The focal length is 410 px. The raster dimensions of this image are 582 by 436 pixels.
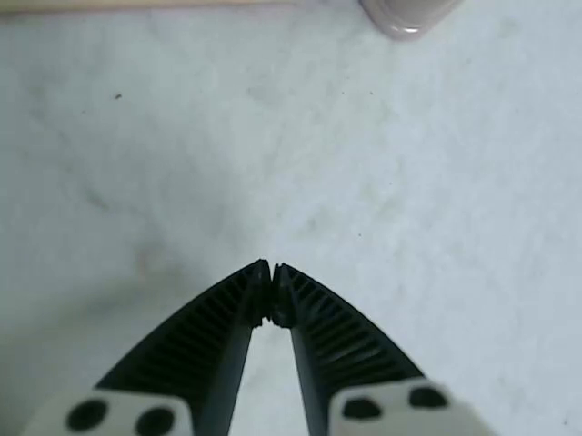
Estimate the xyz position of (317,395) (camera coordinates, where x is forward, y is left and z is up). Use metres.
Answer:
(0.084, -0.004, -0.036)

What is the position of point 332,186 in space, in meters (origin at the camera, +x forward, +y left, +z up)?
(0.178, -0.014, 0.014)

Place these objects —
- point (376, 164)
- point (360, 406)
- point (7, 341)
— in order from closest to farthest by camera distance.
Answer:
point (360, 406), point (7, 341), point (376, 164)

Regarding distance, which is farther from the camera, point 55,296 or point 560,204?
point 560,204

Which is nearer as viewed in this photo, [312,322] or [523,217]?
[312,322]

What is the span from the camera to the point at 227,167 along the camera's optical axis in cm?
16.0

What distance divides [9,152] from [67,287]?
48 millimetres

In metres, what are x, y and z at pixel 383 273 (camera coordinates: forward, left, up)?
(0.190, -0.038, -0.026)

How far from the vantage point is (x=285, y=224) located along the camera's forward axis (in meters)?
0.169

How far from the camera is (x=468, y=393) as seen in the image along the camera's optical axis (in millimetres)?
213

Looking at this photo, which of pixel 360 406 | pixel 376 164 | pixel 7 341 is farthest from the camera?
pixel 376 164

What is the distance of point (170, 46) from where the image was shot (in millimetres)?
152

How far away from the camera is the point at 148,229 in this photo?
14.8 centimetres

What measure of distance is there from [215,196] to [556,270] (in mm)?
204

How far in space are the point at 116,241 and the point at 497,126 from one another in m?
0.195

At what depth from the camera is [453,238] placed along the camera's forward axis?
8.15 inches

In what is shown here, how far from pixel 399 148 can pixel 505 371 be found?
0.449 feet

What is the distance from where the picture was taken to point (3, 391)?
0.434ft

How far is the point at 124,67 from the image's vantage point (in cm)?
14.5

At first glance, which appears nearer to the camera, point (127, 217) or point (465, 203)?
point (127, 217)

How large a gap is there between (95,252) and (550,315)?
9.51 inches

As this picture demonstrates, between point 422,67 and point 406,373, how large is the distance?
15.9 centimetres

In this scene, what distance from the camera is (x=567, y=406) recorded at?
0.806 ft
